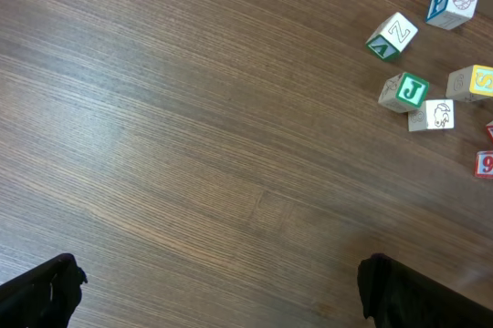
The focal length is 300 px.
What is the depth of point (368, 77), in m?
0.334
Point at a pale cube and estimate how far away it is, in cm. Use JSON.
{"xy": [434, 117], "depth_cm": 30.8}
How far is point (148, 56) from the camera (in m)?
0.315
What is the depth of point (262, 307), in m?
0.326
